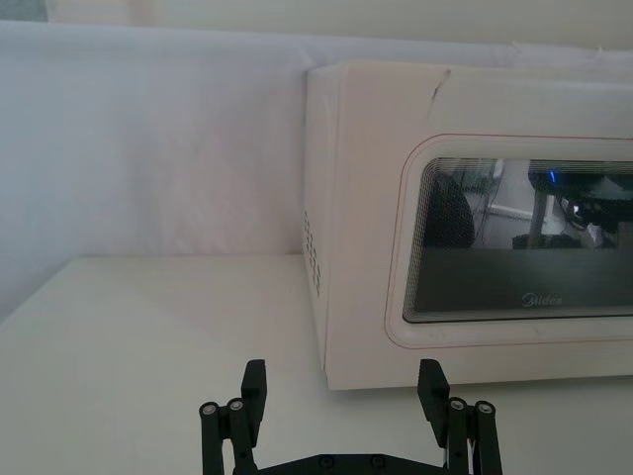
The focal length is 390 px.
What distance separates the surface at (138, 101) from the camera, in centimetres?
48.3 centimetres.
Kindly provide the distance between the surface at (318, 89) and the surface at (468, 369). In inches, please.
11.4 inches.
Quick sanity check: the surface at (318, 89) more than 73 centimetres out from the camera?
No.
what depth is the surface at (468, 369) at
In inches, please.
12.3 inches.
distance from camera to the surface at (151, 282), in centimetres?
48.9 centimetres.
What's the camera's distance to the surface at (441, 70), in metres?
0.225 metres.
